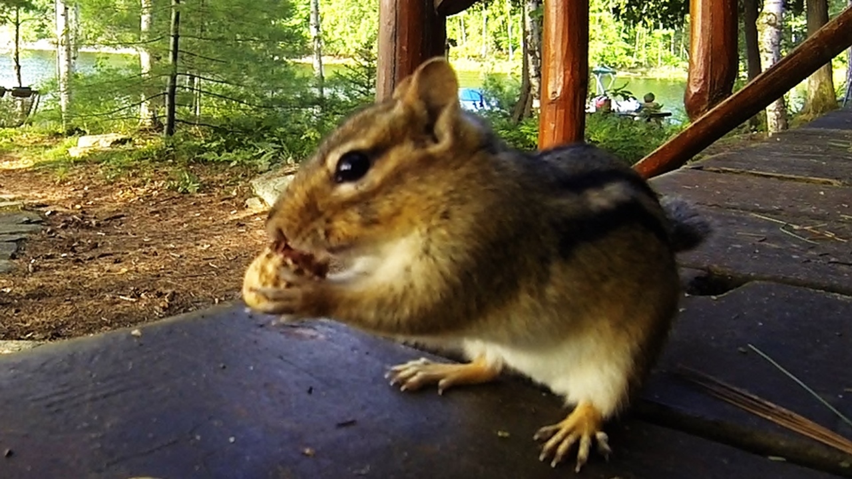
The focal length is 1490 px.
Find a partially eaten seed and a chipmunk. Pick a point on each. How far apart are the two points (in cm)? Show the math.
Partially eaten seed: pixel (273, 270), depth ≈ 38.5 cm
Chipmunk: pixel (488, 252), depth ≈ 38.0 cm
Offset in the image plane ≈ 5.5 cm
Depth offset = 38.5 − 38.0 = 0.5 cm
Straight-line distance = √(offset in the image plane² + depth offset²) = √(5.5² + 0.5²) = 5.5 cm
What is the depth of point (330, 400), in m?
0.360
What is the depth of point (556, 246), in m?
0.382
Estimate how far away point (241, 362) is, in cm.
37.7
